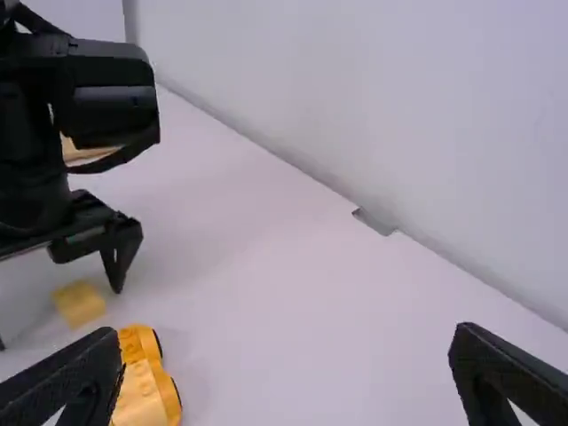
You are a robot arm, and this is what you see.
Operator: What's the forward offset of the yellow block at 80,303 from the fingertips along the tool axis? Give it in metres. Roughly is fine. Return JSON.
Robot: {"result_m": 0.17}
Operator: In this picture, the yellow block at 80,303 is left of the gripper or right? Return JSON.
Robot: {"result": "left"}
